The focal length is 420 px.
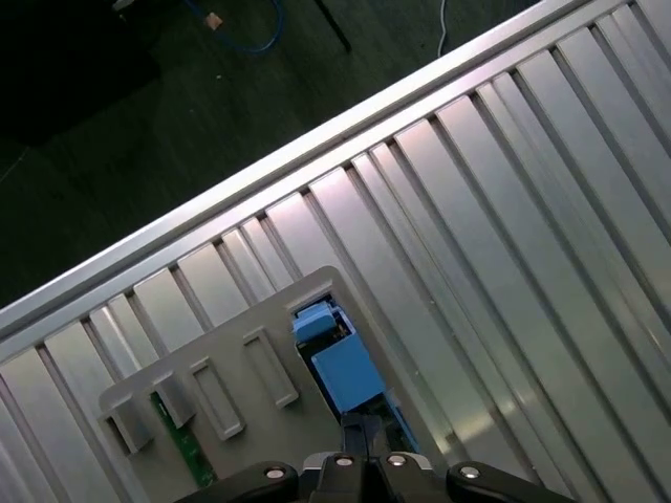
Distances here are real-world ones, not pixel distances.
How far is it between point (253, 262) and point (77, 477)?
21.0 centimetres

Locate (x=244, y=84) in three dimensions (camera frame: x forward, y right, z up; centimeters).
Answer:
(116.0, -25.6, 48.5)

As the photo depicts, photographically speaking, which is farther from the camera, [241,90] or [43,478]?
[241,90]

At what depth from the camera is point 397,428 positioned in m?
0.172

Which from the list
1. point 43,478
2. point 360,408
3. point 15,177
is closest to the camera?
point 360,408

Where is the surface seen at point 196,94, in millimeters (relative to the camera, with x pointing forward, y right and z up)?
(1154, -390, 453)

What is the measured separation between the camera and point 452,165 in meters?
0.334

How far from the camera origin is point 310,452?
0.311 metres

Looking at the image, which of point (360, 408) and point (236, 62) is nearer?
point (360, 408)

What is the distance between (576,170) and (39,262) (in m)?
1.257

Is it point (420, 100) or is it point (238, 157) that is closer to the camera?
point (420, 100)

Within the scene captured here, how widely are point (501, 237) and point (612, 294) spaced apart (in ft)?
0.332

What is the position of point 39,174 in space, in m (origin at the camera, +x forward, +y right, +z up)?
(1.120, -0.810, 0.225)

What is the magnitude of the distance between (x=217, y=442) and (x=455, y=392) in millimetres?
187

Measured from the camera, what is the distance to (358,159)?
33.2cm

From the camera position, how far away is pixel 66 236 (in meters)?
1.108

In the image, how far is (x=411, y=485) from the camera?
97 mm

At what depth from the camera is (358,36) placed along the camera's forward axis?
1.179 metres

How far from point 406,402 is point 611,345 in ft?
0.570

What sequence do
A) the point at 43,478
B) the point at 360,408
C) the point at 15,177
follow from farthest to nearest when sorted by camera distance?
the point at 15,177 > the point at 43,478 > the point at 360,408

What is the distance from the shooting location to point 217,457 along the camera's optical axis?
309 mm

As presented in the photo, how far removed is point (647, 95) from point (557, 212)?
12.4 centimetres

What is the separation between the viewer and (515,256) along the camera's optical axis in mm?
334
